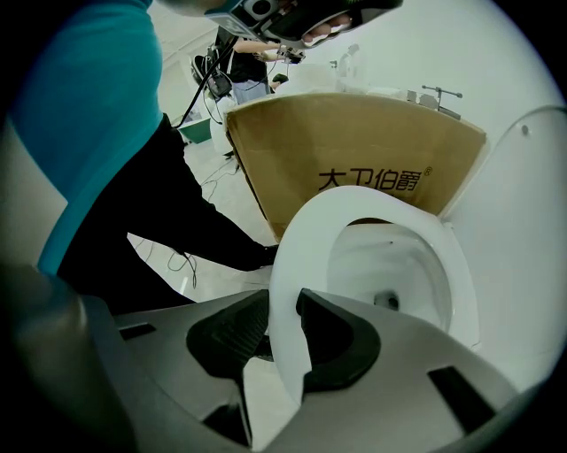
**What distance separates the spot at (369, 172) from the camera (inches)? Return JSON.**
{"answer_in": 13.6}

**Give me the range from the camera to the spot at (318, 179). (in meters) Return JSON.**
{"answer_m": 0.394}

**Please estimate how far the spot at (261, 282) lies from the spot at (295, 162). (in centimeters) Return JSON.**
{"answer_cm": 60.8}

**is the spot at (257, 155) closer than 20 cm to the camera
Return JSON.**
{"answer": false}

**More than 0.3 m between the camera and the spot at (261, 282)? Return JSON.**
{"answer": true}

